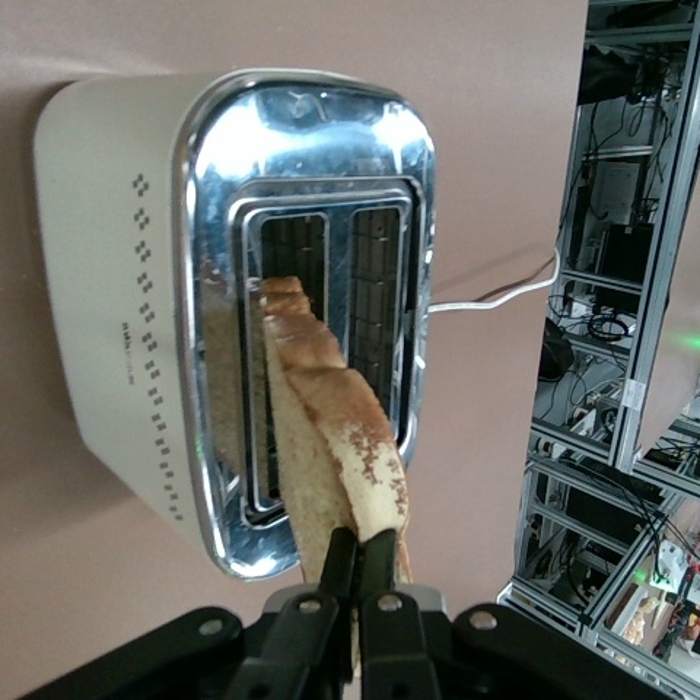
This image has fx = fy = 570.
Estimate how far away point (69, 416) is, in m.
0.37
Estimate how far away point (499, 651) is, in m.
0.10
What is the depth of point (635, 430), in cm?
148.9
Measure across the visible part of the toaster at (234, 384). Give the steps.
Real size ≈ 22.0 cm
Edges: (234, 73), (234, 573)
Size in the image = 573 − 73 = 500 px
